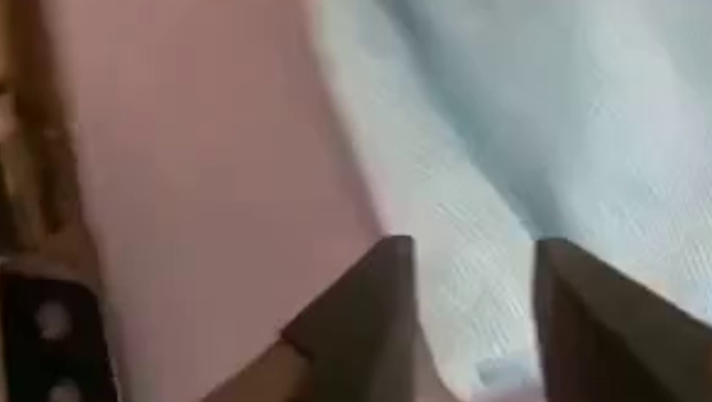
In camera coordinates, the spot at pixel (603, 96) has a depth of 21.5 cm.
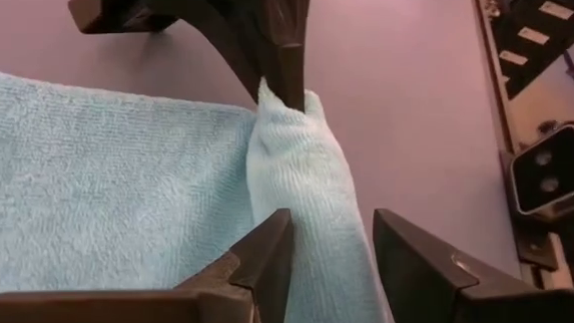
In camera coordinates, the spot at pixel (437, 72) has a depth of 27.7 cm.
